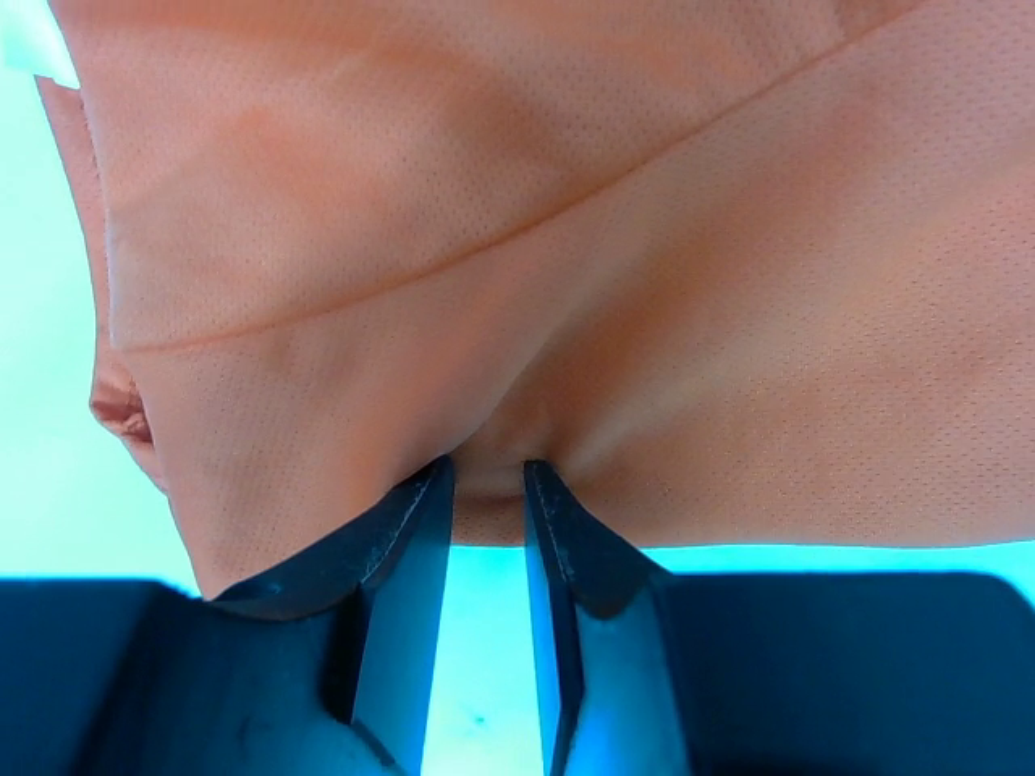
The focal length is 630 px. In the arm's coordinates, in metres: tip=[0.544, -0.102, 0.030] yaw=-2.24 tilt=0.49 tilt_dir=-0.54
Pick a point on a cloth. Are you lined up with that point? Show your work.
Cloth: pixel (647, 244)
Going straight down, the gripper lands at: (488, 470)
Error right in the picture ≈ 0.032 m
Error up in the picture ≈ 0.055 m
Picture right, in the arm's axes = (cos(yaw), sin(yaw)) = (cos(-2.24), sin(-2.24)) = (-0.620, -0.784)
Picture up, in the arm's axes = (-sin(yaw), cos(yaw)) = (0.784, -0.620)
Move = error right × picture right + error up × picture up = 0.032 × (-0.620, -0.784) + 0.055 × (0.784, -0.620) = (0.023, -0.059) m
Goal = tip + move = (0.544, -0.102) + (0.023, -0.059) = (0.567, -0.161) m
Distance to move = √(0.023² + (-0.059)²) = 0.063 m
Lined up (within 0.02 m)? 0.063 ≥ 0.02, so no
